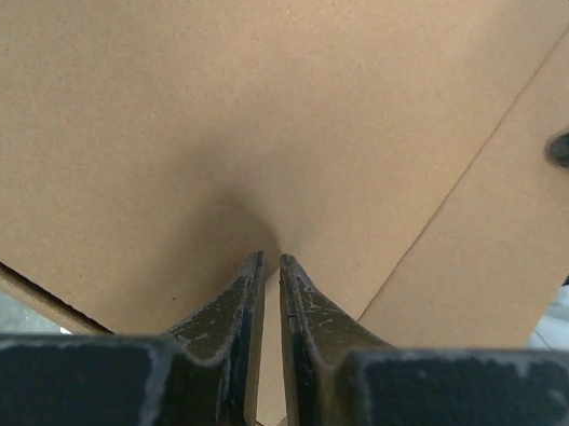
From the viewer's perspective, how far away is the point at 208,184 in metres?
0.135

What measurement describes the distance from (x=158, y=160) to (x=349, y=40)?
8.1 cm

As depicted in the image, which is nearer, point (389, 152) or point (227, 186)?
point (227, 186)

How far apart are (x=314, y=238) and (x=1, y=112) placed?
0.108 m

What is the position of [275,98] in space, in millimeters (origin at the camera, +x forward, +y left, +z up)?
(141, 3, 38)

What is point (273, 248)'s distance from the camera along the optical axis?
0.505ft

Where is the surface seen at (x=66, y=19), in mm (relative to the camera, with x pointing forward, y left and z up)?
(103, 55, 48)

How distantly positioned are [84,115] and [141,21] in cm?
3.0

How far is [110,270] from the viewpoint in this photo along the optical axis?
0.123 metres

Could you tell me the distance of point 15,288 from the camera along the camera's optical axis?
0.359 ft

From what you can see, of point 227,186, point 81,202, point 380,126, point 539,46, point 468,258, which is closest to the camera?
point 81,202

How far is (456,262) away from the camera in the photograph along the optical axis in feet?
0.637

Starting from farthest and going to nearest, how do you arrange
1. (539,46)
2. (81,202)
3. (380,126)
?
(539,46) > (380,126) > (81,202)

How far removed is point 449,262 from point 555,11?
0.146 m

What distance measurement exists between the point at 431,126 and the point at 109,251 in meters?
0.141

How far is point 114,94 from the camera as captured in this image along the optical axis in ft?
0.373

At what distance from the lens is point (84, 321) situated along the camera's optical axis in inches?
4.79

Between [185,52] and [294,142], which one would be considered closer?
[185,52]

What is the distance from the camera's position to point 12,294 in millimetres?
110

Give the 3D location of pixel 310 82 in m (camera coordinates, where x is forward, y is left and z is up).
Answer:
(0.147, -0.009, 0.046)

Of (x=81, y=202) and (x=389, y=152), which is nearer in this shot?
(x=81, y=202)

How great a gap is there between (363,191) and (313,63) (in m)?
0.055

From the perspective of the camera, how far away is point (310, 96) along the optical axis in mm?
148
